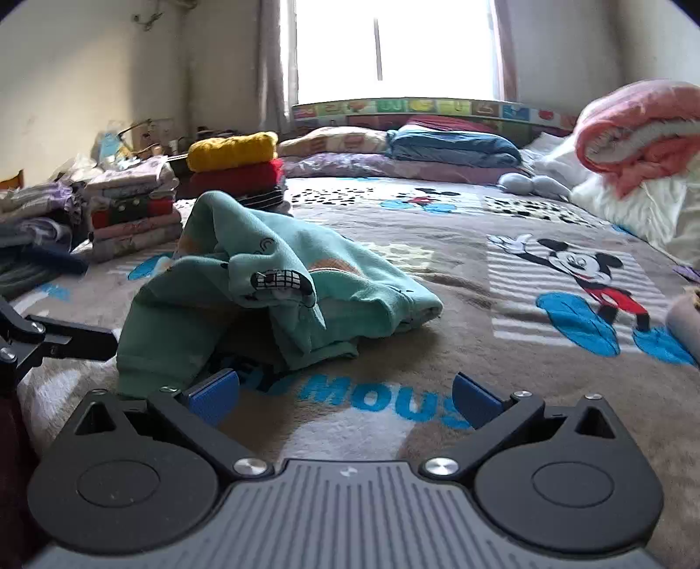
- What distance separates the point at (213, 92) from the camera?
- 181.5 cm
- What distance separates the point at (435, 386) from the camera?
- 21.6 cm
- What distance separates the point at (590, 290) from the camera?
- 32.5 cm
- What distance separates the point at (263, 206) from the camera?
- 62.5 cm
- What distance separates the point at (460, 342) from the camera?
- 25.9 cm
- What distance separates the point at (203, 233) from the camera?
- 29.3 cm
